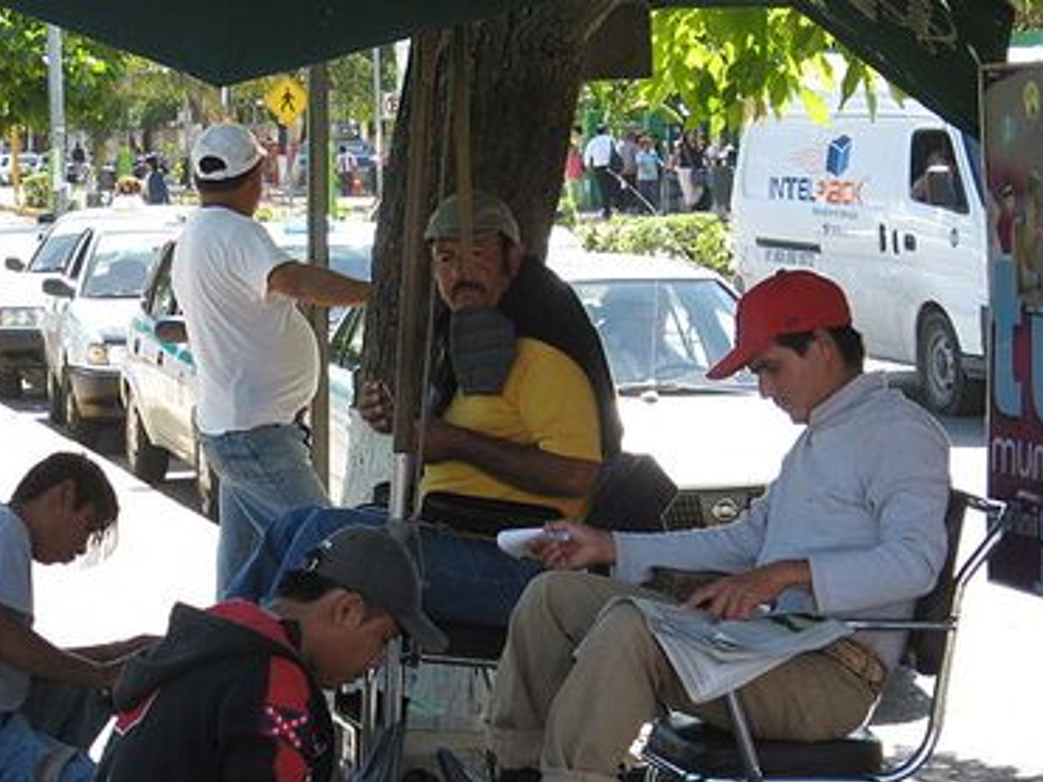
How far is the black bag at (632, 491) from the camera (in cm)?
681.6
